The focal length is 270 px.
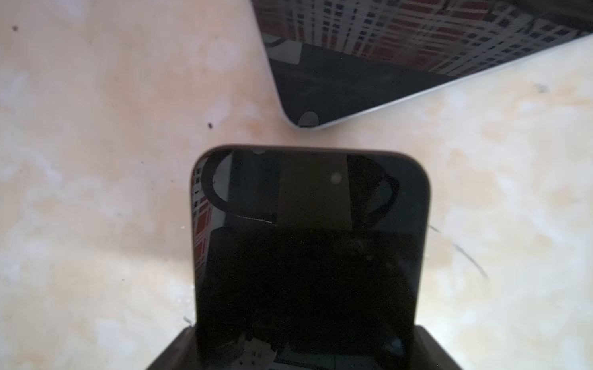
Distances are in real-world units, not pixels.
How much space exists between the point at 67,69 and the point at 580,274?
0.246m

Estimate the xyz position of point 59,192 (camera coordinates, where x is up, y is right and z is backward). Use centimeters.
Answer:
(-0.3, -10.3, -11.9)

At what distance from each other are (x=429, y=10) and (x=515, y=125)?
61mm

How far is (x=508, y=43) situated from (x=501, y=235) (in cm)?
7.7

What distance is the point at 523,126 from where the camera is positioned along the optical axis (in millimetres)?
117

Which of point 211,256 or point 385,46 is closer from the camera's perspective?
point 211,256

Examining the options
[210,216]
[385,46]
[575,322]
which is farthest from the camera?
[575,322]

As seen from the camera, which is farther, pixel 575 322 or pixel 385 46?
pixel 575 322

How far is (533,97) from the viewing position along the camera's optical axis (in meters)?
0.115

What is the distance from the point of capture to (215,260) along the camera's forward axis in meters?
0.083

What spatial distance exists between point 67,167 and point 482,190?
0.601 ft

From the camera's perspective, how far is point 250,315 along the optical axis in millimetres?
85

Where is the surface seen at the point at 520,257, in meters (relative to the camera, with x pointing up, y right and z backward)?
(-0.032, 0.106, -0.124)

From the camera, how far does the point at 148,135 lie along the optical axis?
11.6cm

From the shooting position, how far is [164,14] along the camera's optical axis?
4.35 inches

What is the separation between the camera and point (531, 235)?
0.403 ft

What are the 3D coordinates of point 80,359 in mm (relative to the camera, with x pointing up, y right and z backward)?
(-78, -103, -129)

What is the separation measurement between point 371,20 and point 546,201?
111mm

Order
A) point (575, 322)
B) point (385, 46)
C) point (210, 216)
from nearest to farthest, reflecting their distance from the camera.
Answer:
1. point (210, 216)
2. point (385, 46)
3. point (575, 322)

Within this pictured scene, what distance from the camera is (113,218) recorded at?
0.121 meters

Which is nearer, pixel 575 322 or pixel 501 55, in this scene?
pixel 501 55

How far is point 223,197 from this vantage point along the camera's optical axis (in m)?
0.080

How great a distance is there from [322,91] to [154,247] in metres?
0.097
